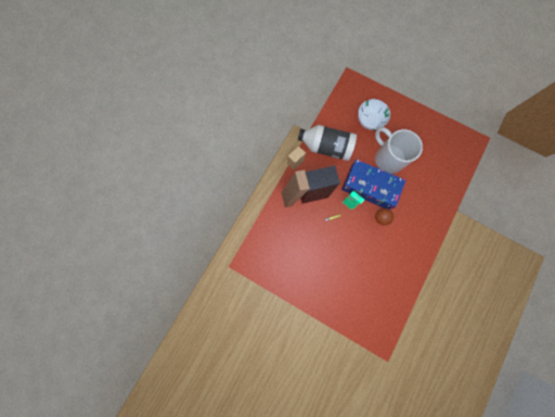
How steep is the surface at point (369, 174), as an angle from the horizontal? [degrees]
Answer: 0 deg.
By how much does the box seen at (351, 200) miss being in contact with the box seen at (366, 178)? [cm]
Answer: 1.9 cm.
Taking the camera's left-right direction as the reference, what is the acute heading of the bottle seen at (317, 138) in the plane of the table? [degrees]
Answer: 15 deg.
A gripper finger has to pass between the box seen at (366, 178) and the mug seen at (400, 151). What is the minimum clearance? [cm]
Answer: 2.0 cm.
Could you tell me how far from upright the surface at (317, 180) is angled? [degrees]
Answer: 90 deg.
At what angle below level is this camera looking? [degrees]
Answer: 79 deg.
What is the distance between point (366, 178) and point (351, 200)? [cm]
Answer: 7.2 cm.
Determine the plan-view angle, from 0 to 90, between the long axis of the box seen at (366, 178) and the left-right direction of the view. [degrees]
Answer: 24 deg.
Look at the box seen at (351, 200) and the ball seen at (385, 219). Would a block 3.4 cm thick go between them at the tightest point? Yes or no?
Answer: Yes.
